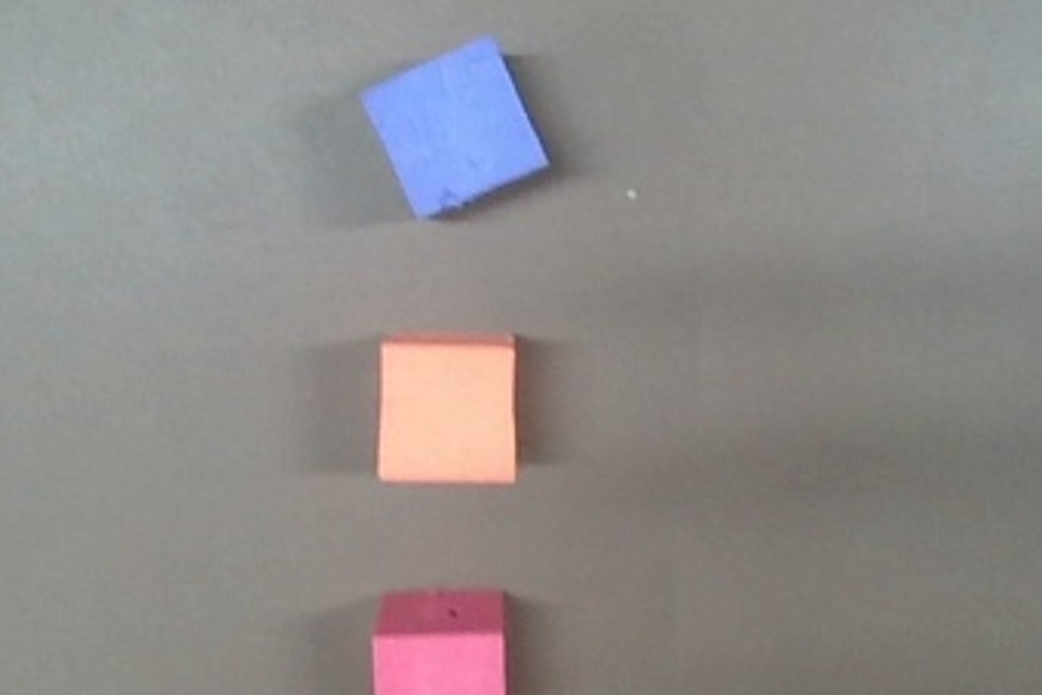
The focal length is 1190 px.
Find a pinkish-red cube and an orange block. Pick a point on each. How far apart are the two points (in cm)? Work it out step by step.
Pinkish-red cube: pixel (439, 638), depth ≈ 54.3 cm
Orange block: pixel (445, 384), depth ≈ 52.1 cm
Gap in the image plane ≈ 11.6 cm
Depth gap = 54.3 − 52.1 = 2.2 cm
Straight-line distance = √(gap in the image plane² + depth gap²) = √(11.6² + 2.2²) = 11.8 cm
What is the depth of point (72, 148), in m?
0.550
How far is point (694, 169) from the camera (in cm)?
57.3
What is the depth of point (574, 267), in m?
0.577
